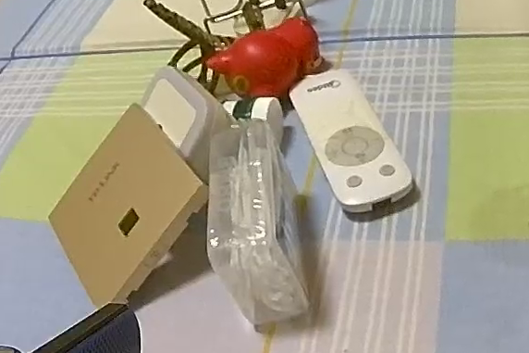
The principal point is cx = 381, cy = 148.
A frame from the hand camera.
Q1. If the camera's axes are x right, y down, z forward, what are the coordinates of the white remote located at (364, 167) relative to the camera, in millimeters?
A1. (-2, 11, 365)

